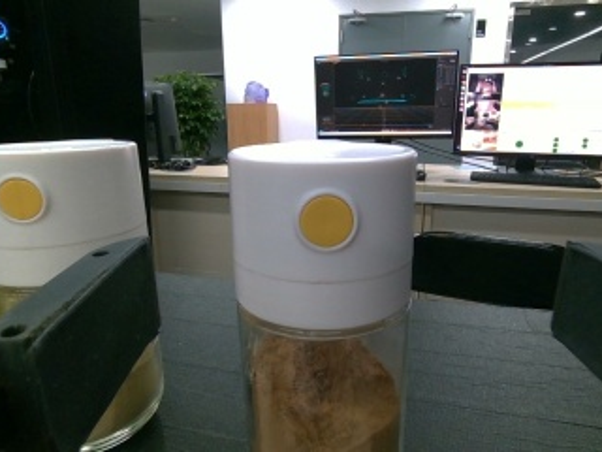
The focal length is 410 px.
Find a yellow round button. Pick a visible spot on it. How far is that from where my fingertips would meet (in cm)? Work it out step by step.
Where the fingertips would meet: pixel (348, 248), depth: about 11.2 cm
Yellow round button: pixel (328, 213), depth: about 10.5 cm
Forward = object depth - fingertip depth = 10.5 - 11.2 = -0.7 cm
Right of the fingertips: about -0.6 cm
Down from the fingertips: about -0.9 cm
Total distance = sqrt(forward^2 + right^2 + down^2) = sqrt((-0.7)^2 + (-0.6)^2 + (-0.9)^2) = 1.3 cm
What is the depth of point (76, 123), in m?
1.392
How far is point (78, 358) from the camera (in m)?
0.066
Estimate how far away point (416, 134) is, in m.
1.764
